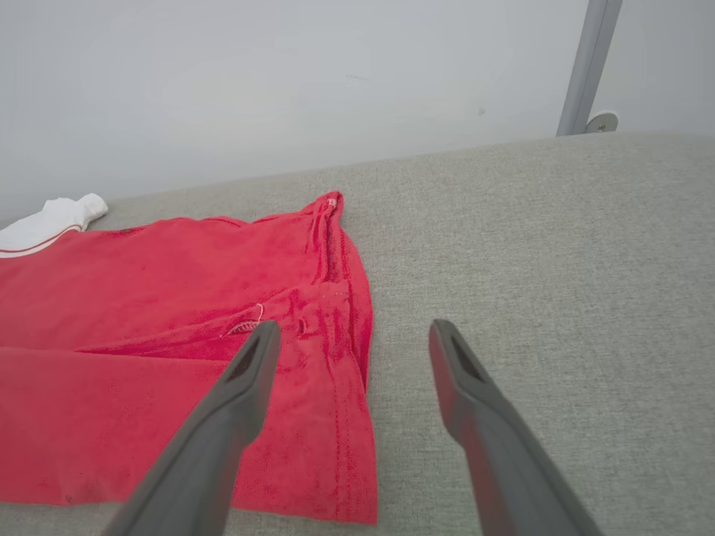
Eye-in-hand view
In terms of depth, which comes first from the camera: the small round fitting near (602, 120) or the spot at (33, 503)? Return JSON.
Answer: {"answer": "spot at (33, 503)"}
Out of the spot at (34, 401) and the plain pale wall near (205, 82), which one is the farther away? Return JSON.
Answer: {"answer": "plain pale wall near (205, 82)"}
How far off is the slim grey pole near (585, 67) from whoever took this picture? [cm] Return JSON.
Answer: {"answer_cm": 45.6}
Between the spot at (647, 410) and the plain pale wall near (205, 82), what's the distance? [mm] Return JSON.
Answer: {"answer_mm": 524}
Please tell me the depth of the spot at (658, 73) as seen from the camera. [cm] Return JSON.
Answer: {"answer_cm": 46.4}
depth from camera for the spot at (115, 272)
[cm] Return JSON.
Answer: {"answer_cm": 28.8}
